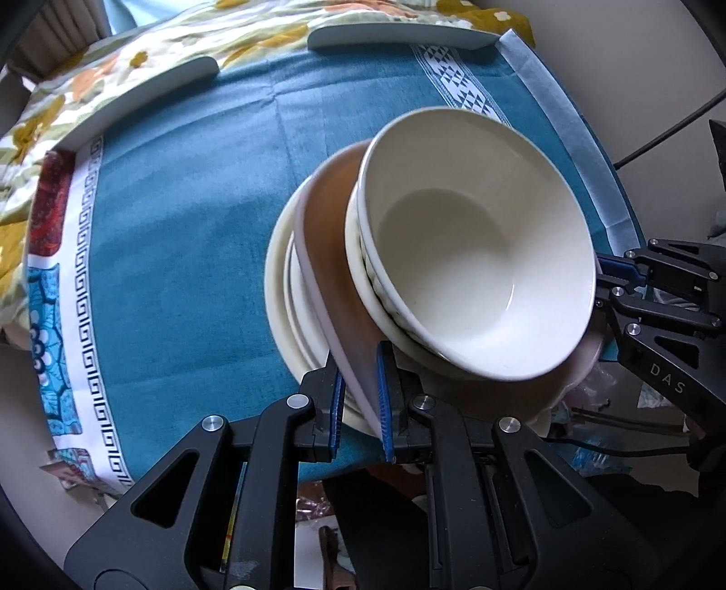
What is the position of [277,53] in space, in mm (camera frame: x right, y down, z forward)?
(-100, -264, 237)

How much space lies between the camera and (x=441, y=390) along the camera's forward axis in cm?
12.0

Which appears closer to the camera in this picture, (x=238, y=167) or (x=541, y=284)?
(x=541, y=284)

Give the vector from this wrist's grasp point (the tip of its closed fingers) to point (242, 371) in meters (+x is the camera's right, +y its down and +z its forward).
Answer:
(-0.082, 0.028, 0.042)

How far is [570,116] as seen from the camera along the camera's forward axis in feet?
0.718

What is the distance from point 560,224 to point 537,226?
0.013m

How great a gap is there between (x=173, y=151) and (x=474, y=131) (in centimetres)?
26.0

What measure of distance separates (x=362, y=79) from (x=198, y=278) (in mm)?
251

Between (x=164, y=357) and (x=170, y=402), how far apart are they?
0.035 metres

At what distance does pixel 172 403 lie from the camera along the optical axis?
159 mm

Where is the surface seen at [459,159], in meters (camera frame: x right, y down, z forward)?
(0.044, -0.055, 0.115)

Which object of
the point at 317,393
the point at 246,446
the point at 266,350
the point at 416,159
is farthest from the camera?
the point at 266,350

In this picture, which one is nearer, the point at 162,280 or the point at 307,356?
the point at 307,356

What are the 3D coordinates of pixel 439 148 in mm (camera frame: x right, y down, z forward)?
(34, -57, 110)

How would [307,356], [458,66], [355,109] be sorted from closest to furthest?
[307,356], [355,109], [458,66]

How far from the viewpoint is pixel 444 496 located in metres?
0.045

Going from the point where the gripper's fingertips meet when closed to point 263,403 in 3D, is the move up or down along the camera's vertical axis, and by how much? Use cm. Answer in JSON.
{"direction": "down", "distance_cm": 4.9}

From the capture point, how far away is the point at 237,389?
169 millimetres

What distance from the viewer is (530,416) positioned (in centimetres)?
10.2

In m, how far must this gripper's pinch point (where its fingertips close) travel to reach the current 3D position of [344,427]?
0.076

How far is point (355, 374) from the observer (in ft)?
0.299

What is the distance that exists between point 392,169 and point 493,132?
0.164 ft

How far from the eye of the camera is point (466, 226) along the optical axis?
0.126 metres

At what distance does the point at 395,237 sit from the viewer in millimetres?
119

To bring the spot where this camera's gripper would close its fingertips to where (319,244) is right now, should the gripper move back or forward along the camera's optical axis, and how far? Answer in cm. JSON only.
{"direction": "back", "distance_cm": 2.3}

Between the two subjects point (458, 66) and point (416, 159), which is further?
point (458, 66)

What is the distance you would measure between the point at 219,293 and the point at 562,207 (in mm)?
216
